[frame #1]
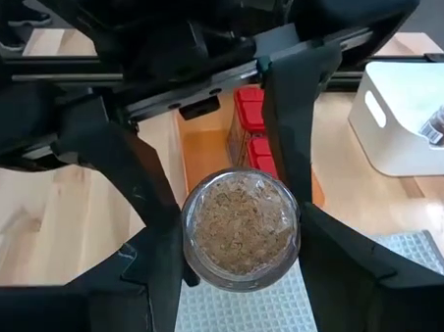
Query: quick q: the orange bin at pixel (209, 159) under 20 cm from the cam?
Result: nope
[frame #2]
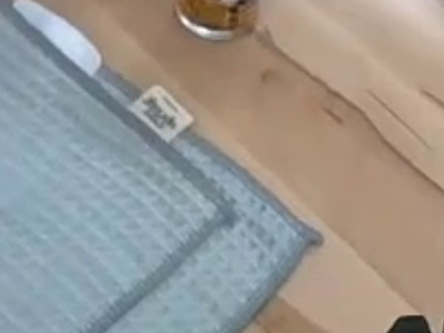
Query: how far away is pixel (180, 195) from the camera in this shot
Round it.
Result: Maybe 32 cm.
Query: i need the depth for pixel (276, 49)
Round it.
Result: Maybe 37 cm.
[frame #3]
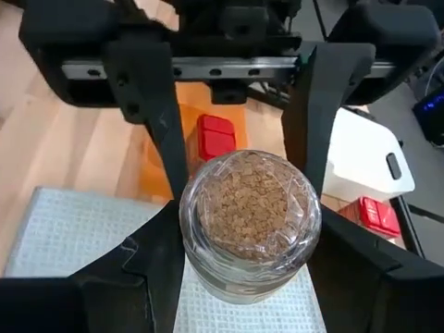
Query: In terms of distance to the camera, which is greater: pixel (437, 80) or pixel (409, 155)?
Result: That would be pixel (437, 80).
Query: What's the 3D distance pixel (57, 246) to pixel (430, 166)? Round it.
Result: Estimated: 314 cm.
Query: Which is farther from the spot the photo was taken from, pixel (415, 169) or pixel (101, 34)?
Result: pixel (415, 169)
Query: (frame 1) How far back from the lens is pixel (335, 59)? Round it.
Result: It's 12 cm away.
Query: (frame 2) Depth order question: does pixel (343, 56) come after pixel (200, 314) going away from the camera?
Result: yep
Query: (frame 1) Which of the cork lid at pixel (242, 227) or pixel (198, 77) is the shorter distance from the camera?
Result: That's the cork lid at pixel (242, 227).
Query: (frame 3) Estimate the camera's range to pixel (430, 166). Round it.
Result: Close to 268 cm.
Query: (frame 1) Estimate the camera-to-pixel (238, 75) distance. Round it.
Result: Maybe 14 cm.
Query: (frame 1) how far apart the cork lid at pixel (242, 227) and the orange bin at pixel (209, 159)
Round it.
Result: Around 31 cm.
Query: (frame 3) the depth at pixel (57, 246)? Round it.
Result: Maybe 29 cm.
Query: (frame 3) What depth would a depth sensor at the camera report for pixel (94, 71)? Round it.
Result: The camera is 15 cm from pixel (94, 71).
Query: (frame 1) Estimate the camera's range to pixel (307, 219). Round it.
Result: I'd estimate 9 cm.
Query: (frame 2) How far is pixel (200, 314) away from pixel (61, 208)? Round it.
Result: Looks like 7 cm.
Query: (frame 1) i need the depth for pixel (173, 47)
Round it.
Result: About 13 cm from the camera.
